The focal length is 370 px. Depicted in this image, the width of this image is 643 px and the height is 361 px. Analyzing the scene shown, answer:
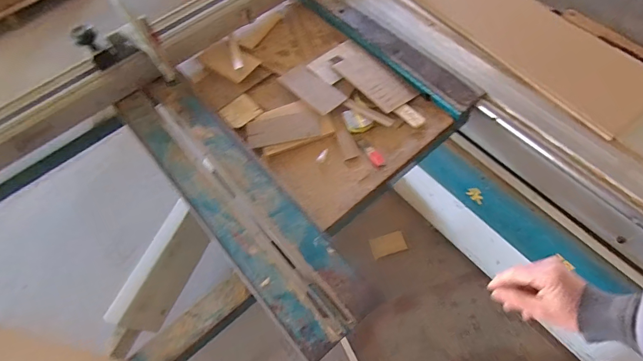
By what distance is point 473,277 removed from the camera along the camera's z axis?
1.344m

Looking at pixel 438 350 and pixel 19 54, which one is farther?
pixel 19 54

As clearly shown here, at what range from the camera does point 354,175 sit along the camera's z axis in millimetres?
711

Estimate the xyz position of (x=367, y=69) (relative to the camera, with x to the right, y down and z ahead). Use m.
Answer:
(0.101, -0.242, 0.804)

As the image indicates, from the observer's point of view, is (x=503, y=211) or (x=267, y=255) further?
(x=503, y=211)

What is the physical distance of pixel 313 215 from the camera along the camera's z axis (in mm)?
690

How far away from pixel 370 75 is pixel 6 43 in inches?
95.99

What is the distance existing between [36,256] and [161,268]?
2.529 ft

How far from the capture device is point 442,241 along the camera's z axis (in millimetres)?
1426

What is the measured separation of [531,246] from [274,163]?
0.694 m

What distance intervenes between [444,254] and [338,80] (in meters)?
0.896

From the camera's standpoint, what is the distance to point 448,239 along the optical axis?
1.384 meters

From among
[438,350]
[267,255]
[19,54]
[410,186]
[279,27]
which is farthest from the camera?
[19,54]

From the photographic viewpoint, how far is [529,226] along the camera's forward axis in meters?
0.897

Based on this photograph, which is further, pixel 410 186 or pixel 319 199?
pixel 410 186

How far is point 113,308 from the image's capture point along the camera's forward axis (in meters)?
1.171

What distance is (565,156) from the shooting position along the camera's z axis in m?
0.653

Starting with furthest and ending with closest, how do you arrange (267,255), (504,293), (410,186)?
(410,186) → (267,255) → (504,293)

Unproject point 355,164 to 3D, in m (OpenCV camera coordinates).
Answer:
(0.068, -0.030, 0.720)

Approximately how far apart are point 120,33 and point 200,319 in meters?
0.568

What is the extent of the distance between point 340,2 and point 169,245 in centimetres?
96.3

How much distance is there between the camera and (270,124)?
0.782m

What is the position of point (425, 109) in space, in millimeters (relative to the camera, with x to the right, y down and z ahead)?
(216, -148, 760)
